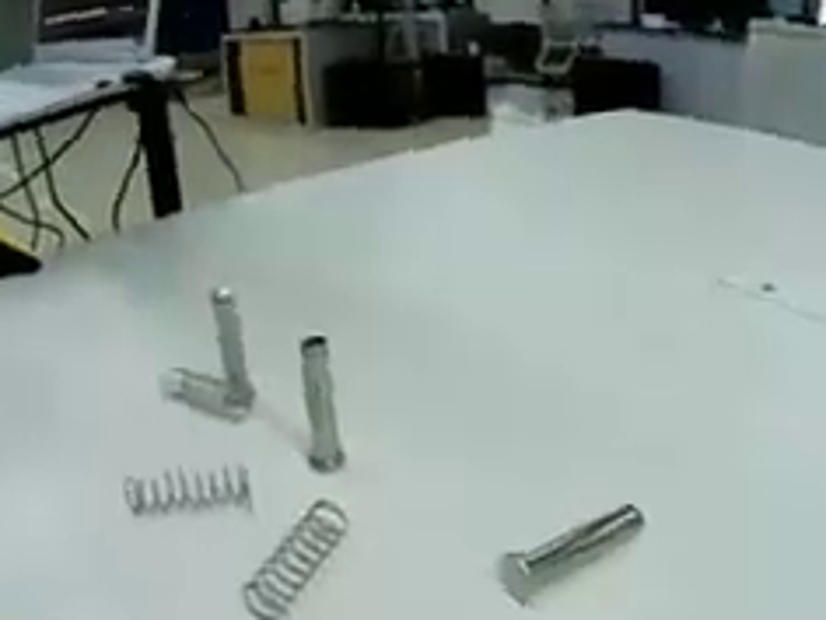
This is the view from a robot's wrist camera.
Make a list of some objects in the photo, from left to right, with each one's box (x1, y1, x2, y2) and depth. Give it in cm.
- metal spring: [122, 466, 252, 515], 31.4 cm
- metal bolt: [161, 368, 252, 424], 37.9 cm
- metal bolt: [210, 287, 256, 406], 37.0 cm
- metal bolt: [301, 336, 346, 473], 31.7 cm
- metal bolt: [500, 504, 644, 602], 24.0 cm

